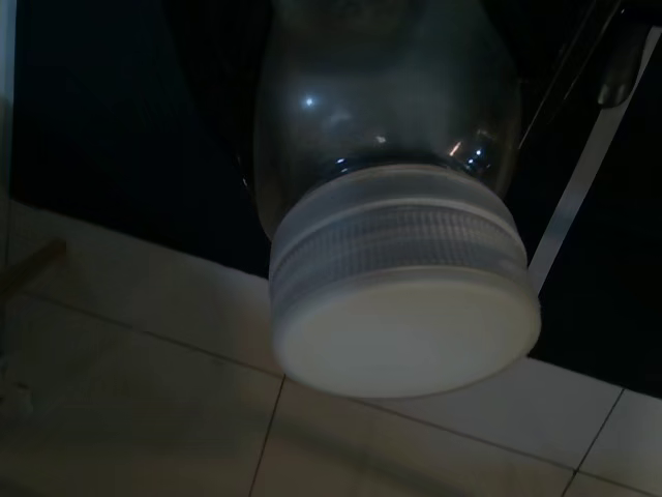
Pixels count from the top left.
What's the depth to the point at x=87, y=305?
864 millimetres.

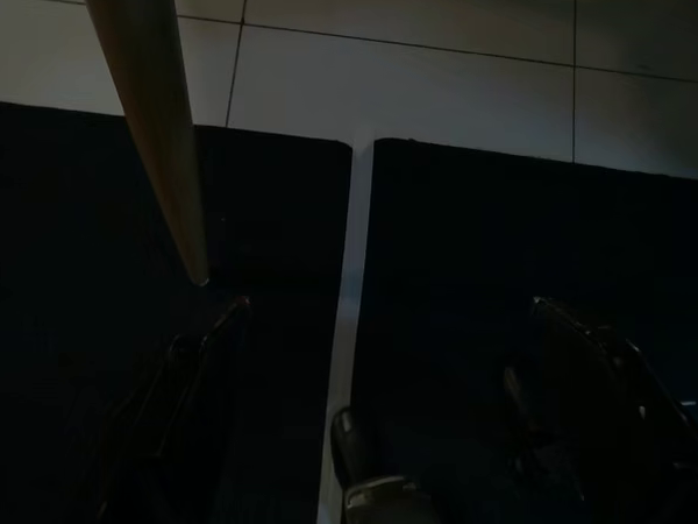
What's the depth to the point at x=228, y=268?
665 millimetres.

